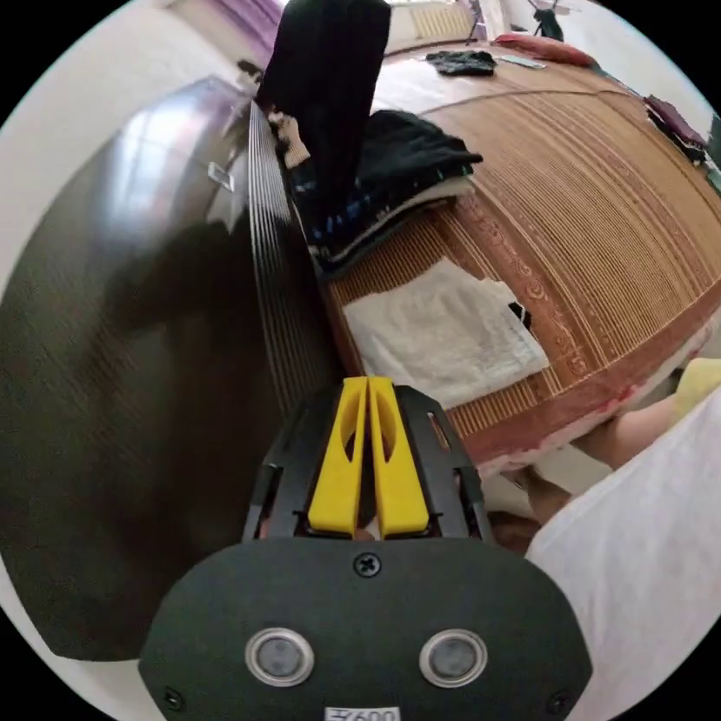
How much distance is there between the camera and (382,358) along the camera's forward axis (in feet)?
1.584

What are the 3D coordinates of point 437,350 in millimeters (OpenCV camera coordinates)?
(144, -19, 446)

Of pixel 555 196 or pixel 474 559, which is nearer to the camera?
pixel 474 559

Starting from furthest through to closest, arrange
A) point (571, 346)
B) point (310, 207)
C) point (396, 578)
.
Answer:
point (310, 207) → point (571, 346) → point (396, 578)

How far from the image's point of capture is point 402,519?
59 mm

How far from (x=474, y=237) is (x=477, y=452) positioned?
1.491ft

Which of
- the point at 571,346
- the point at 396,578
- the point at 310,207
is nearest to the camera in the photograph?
the point at 396,578

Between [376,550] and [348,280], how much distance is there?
23.42 inches

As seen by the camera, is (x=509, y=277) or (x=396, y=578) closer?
(x=396, y=578)

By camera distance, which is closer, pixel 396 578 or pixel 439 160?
pixel 396 578

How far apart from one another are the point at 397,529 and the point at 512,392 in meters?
0.442

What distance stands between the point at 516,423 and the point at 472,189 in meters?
0.492

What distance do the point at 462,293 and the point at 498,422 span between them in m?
0.254

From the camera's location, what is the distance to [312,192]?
0.493 meters

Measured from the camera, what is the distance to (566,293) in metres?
0.376

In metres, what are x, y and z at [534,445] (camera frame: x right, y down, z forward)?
(0.329, 0.157, 0.375)

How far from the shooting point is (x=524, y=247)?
423mm

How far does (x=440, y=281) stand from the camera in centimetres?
46.6

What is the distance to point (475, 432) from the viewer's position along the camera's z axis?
0.421m

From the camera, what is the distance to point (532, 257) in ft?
1.359

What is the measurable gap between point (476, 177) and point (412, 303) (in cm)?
40.5

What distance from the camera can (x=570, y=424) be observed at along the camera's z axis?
1.141 ft

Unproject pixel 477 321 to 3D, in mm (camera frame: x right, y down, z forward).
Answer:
(215, -74, 420)
